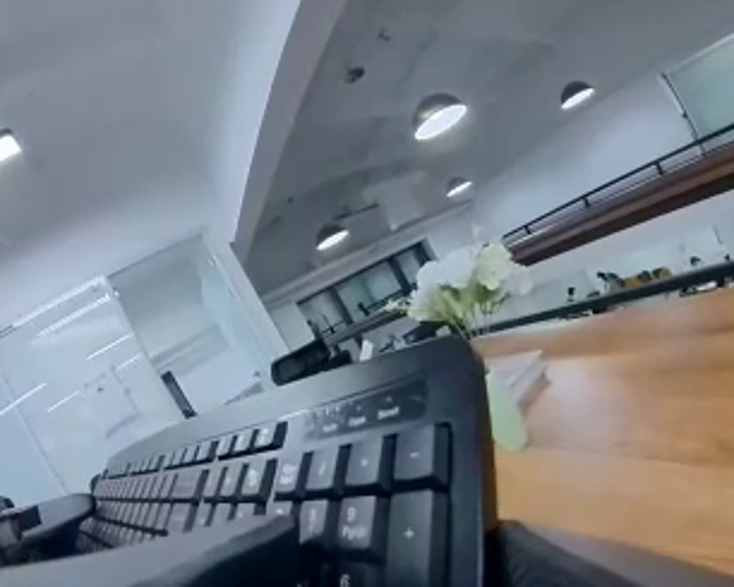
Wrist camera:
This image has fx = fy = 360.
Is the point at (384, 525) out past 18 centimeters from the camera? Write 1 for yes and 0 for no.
0
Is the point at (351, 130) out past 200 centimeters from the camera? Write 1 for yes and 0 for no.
1
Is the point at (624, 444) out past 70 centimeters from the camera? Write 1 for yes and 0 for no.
0
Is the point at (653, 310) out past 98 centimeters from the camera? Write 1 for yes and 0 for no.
0
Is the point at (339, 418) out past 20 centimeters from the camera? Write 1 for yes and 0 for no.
0
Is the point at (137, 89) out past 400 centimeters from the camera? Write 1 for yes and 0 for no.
0
